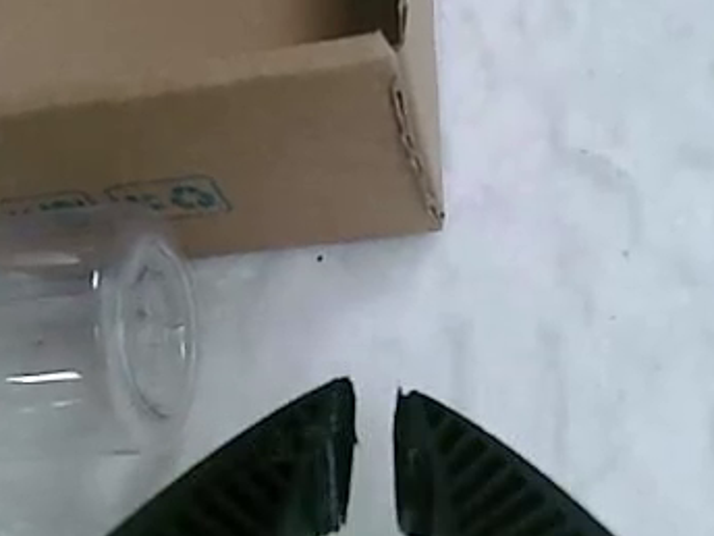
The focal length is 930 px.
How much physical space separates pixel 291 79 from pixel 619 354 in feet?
0.25

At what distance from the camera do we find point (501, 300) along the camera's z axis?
0.17m

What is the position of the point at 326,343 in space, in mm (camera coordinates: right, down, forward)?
(-6, 14, 177)

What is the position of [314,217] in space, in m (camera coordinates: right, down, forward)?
(-0.008, -0.009, 0.172)

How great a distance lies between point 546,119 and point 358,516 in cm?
8.7

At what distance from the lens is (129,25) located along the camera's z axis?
226mm

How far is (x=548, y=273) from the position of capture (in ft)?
0.57

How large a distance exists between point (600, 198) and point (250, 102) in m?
0.07

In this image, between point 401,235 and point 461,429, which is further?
point 401,235

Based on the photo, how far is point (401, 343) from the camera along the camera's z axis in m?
0.17

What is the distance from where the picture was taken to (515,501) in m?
0.11

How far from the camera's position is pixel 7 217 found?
0.17m

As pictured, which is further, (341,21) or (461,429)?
(341,21)

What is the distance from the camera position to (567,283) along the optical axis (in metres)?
0.17

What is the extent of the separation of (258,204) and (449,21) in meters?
0.07

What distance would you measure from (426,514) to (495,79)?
0.347 feet

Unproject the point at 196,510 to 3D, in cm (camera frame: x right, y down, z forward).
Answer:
(-1.9, 2.8, 10.9)

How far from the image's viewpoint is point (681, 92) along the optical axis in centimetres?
18.5

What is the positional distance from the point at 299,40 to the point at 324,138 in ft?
0.24

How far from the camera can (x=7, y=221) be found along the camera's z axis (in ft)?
0.57

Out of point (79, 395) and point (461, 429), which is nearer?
point (461, 429)
